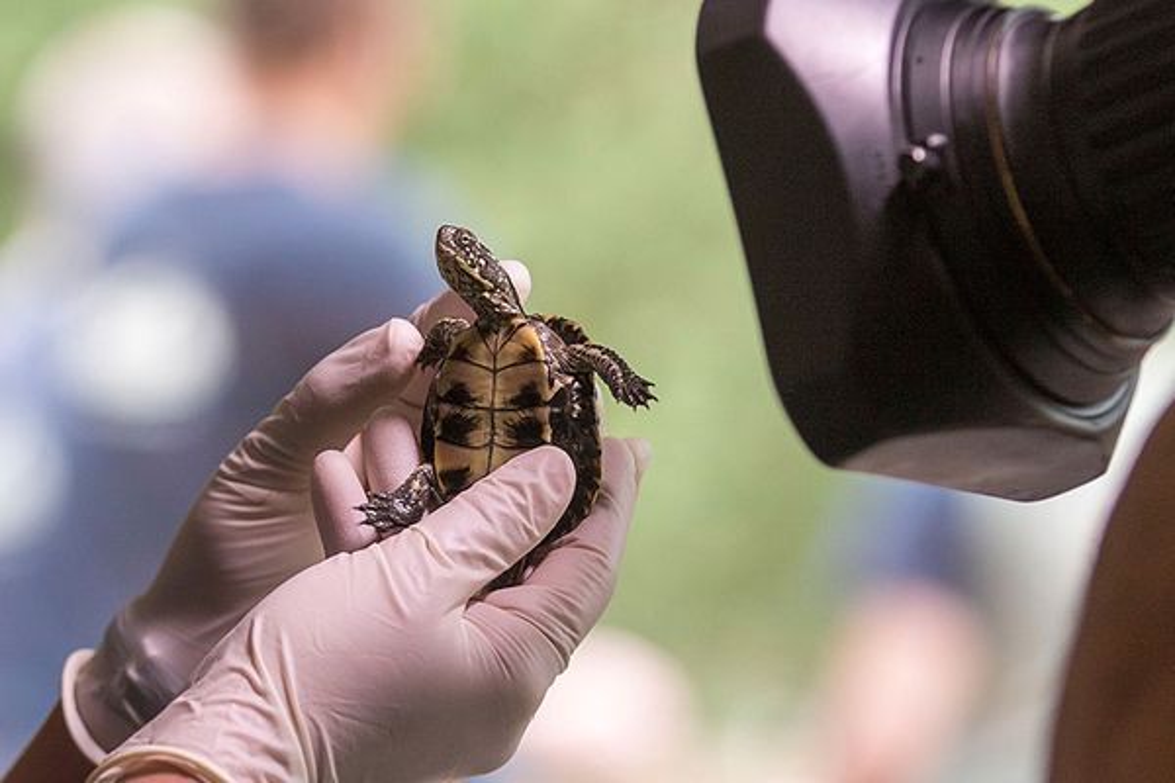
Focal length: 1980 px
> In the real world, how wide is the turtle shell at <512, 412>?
~6.3 centimeters.
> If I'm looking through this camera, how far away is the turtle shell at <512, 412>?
~57.1 centimeters.
